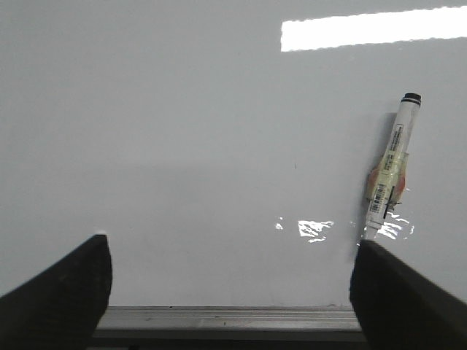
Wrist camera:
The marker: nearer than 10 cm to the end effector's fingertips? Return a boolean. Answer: False
